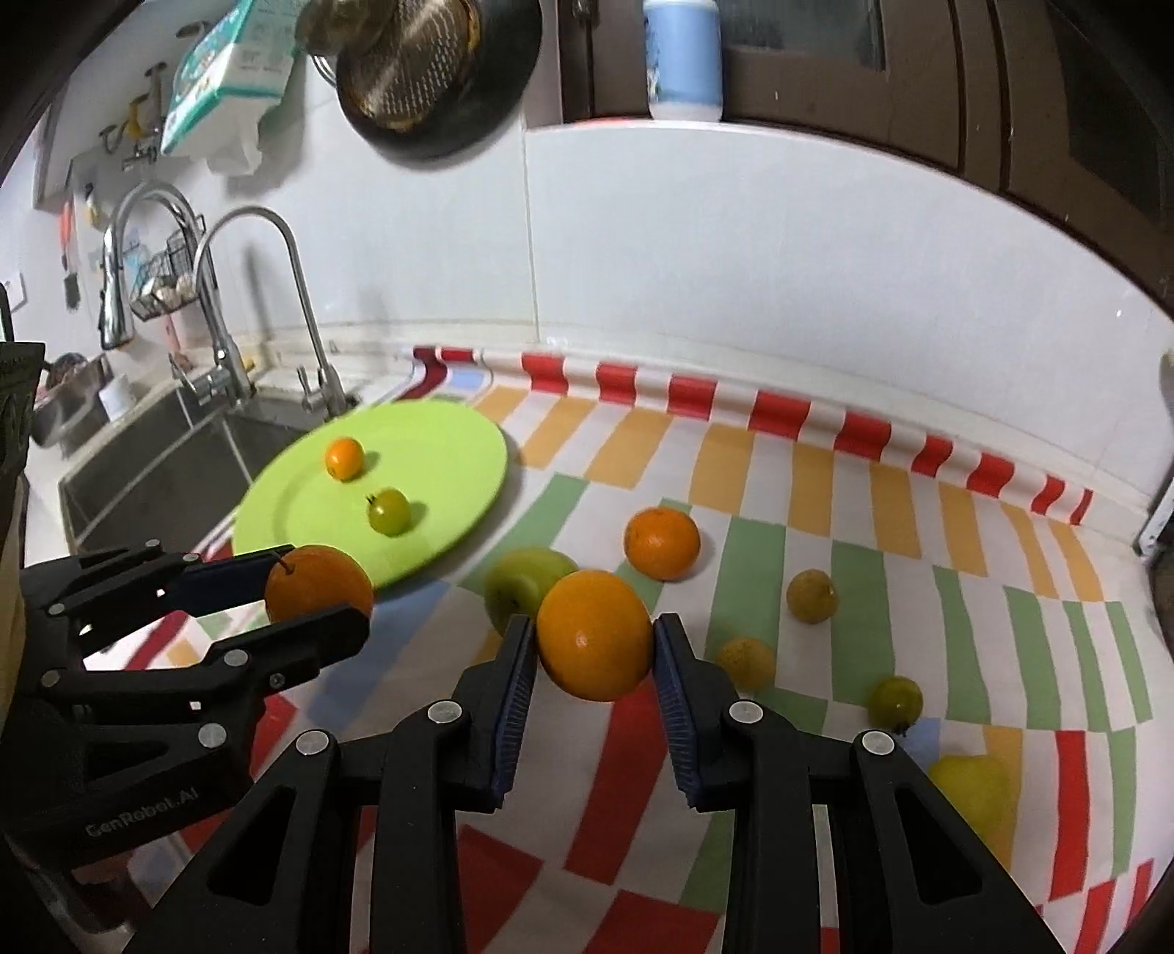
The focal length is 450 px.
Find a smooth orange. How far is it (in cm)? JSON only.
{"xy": [593, 621], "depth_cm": 10.8}
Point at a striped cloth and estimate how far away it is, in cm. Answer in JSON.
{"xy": [613, 829], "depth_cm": 14.7}
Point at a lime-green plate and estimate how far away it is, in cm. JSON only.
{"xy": [438, 452], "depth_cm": 33.4}
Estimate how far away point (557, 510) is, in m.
0.29
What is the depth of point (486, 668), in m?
0.10
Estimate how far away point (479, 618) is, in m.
0.23
